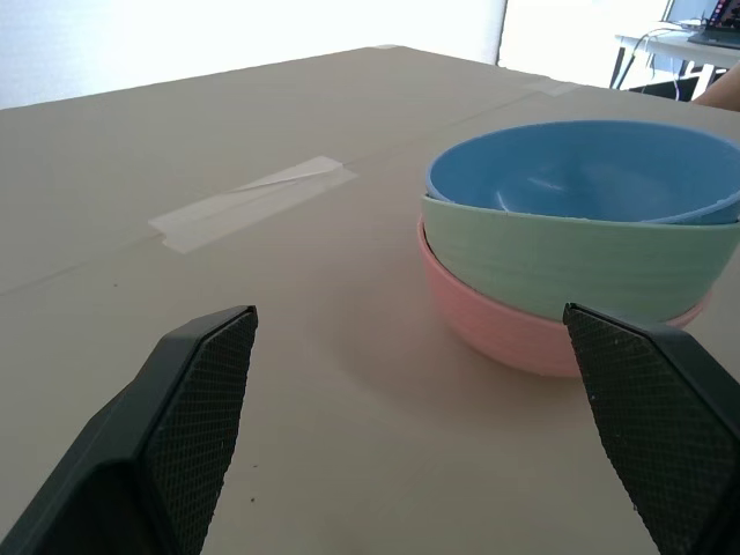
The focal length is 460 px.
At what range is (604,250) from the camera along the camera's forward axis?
16.0 cm

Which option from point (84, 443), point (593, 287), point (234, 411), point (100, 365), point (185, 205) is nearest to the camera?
point (84, 443)

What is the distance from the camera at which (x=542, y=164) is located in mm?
273

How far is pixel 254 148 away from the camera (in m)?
0.449

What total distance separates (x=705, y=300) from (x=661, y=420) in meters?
0.149

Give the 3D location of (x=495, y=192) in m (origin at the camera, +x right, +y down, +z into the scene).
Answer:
(0.073, -0.051, 0.269)

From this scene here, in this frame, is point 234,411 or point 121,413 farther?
point 234,411

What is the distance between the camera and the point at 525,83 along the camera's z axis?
687 mm

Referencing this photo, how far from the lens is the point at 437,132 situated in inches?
19.65

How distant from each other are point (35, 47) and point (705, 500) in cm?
90.5

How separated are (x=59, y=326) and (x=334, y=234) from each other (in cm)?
17.6

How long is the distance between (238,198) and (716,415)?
35.3 centimetres

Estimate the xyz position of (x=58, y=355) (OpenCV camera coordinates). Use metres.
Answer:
(-0.159, 0.039, 0.229)

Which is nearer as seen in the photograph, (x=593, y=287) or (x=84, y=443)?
(x=84, y=443)

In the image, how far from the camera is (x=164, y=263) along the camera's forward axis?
11.62 inches

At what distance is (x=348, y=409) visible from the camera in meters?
0.206

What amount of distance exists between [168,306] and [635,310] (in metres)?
0.233

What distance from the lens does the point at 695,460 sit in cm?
6.3

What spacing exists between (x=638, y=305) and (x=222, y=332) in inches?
6.09

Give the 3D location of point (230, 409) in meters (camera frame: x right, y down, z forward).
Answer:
(-0.026, 0.024, 0.084)

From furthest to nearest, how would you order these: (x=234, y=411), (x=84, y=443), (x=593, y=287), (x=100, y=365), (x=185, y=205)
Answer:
(x=185, y=205)
(x=100, y=365)
(x=593, y=287)
(x=234, y=411)
(x=84, y=443)

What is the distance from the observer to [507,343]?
197 mm

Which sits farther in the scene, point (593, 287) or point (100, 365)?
point (100, 365)
